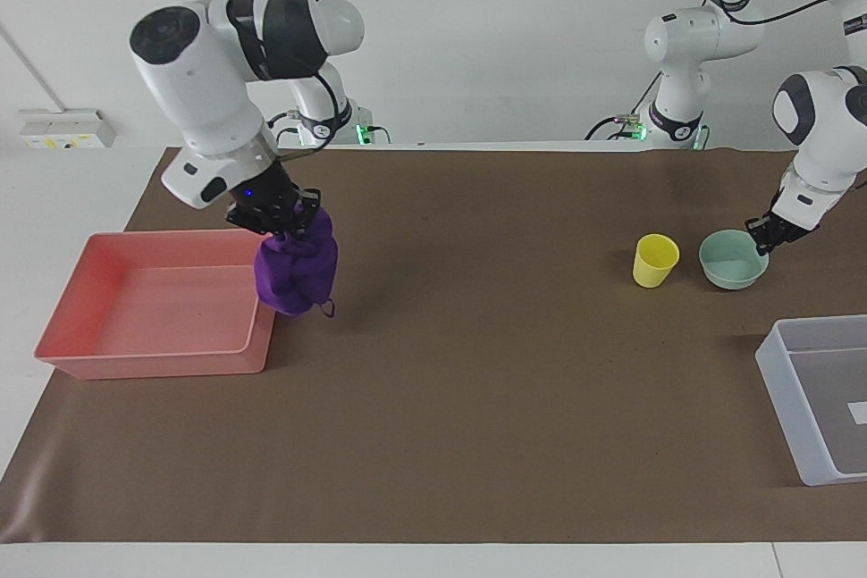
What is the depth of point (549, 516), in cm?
80.0
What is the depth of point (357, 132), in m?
1.334
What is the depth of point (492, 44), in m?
1.718
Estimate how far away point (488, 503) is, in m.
0.811
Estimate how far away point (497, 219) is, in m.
1.131
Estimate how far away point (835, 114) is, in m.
0.737
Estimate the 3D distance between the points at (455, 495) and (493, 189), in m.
0.615
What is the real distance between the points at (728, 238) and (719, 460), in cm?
41.6
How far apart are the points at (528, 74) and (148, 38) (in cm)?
143.5
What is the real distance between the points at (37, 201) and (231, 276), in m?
0.482
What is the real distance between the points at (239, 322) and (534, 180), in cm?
64.6
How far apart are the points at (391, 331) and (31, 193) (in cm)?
83.9
